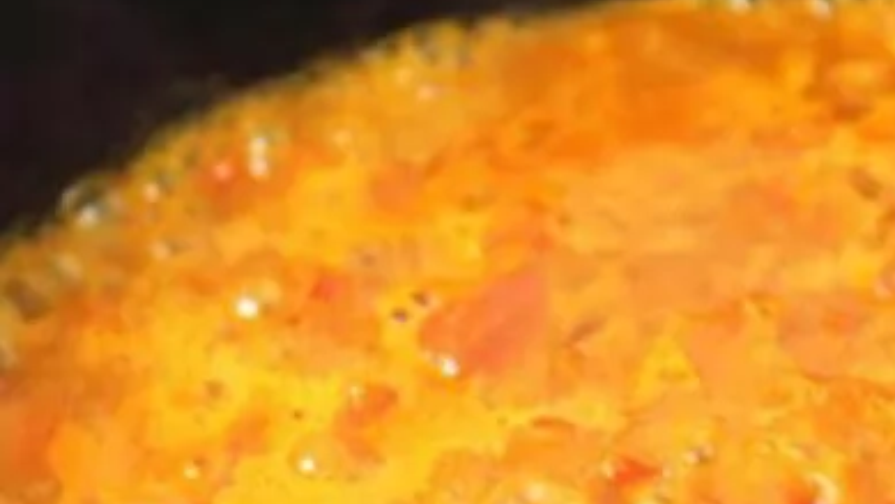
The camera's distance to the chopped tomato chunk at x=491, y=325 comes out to 28.2 inches.
